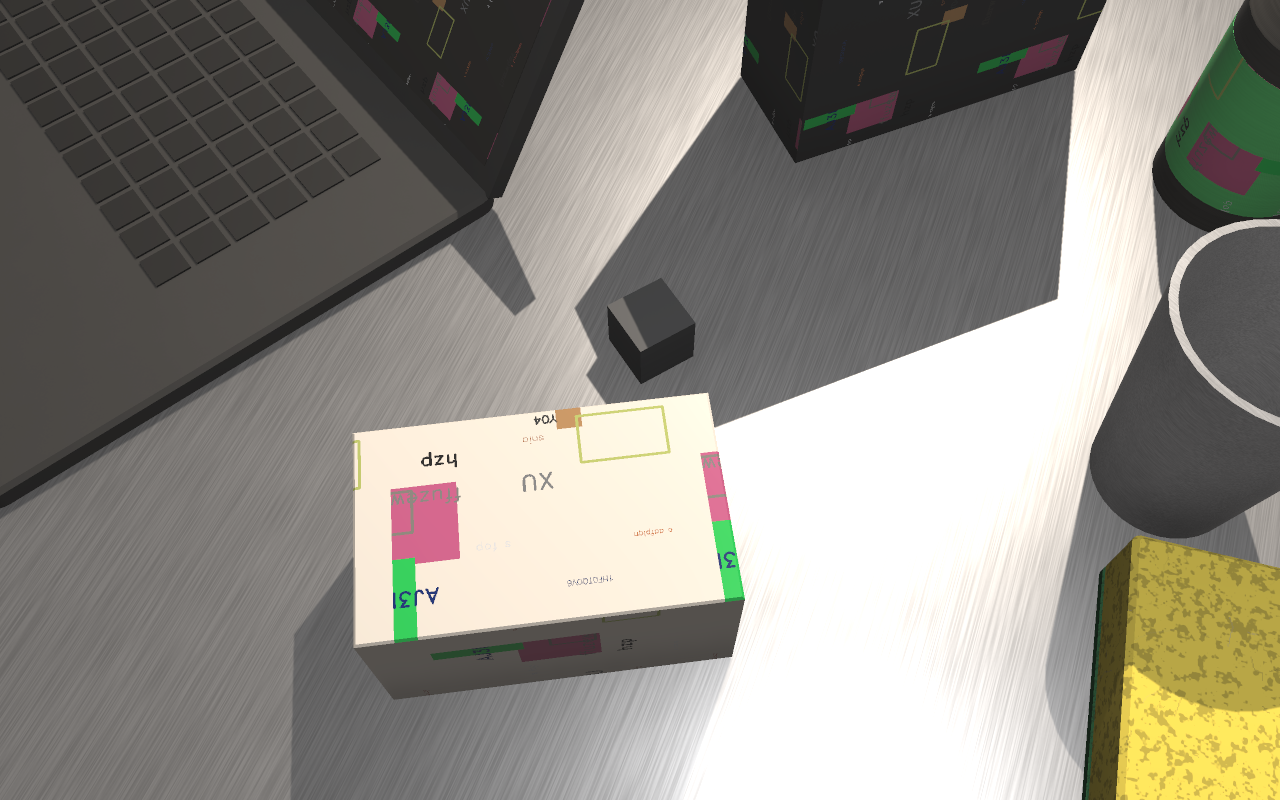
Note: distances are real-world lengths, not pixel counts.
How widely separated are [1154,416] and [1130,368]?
0.086ft

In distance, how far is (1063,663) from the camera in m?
0.411

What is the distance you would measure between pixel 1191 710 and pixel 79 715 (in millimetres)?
379

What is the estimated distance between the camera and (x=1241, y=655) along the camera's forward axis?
1.231 ft

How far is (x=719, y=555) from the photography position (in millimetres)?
363

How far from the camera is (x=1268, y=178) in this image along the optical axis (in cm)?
46.8

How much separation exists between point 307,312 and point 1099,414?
1.078ft

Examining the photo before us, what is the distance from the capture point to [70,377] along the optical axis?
1.502 ft

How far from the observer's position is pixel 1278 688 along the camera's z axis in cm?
37.0

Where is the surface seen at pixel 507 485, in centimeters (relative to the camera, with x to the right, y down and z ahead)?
(-4.4, 2.8, 37.6)

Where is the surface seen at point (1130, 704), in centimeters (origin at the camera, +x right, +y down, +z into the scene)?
(15.9, 9.8, 36.8)

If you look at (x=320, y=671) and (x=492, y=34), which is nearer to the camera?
(x=320, y=671)

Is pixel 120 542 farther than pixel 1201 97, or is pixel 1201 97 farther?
pixel 1201 97

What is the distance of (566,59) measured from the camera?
1.828ft

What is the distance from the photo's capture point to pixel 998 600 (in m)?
0.423

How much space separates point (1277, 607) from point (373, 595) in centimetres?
30.0

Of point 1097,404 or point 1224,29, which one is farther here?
point 1224,29
